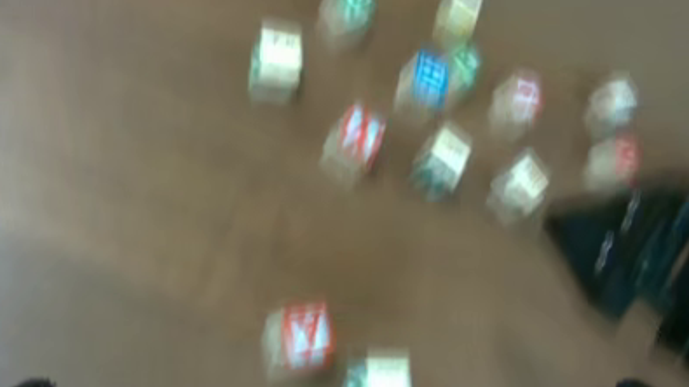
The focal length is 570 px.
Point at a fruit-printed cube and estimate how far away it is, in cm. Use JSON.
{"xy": [299, 330], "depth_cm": 33.0}
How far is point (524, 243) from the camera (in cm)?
47.4
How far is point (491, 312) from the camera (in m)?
0.43
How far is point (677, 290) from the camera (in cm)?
22.3
